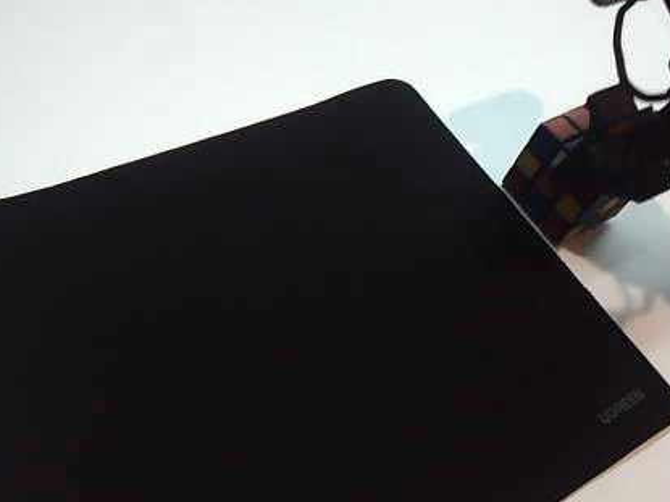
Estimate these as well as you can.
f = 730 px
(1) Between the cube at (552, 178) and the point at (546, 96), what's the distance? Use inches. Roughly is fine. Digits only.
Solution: 5
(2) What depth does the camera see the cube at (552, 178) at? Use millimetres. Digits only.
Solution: 466
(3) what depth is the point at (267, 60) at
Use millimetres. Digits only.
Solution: 520
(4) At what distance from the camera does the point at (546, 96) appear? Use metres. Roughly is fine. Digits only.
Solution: 0.58
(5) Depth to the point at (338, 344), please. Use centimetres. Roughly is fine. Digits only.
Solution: 40
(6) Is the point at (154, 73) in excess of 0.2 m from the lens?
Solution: Yep
